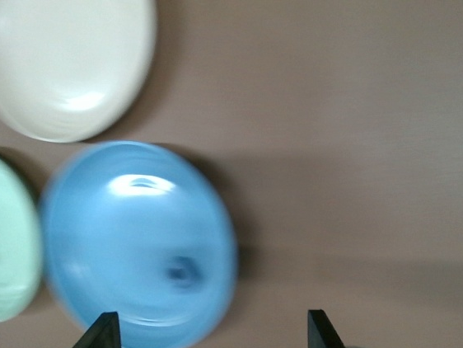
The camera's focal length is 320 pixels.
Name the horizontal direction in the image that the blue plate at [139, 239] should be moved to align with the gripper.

right

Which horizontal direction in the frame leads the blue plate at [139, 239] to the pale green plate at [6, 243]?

left

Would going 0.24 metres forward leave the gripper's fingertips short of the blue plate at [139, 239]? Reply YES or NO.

NO

